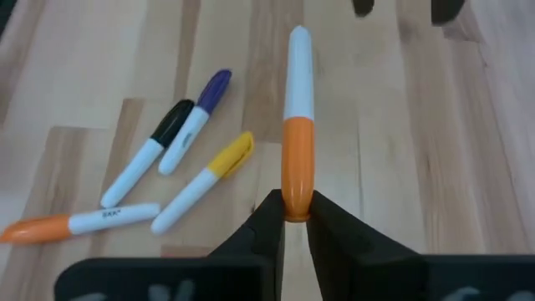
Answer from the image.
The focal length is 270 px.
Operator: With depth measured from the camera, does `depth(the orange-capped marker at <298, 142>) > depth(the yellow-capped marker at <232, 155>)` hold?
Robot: no
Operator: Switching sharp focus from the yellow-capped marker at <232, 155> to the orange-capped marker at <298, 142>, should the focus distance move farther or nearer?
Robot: nearer
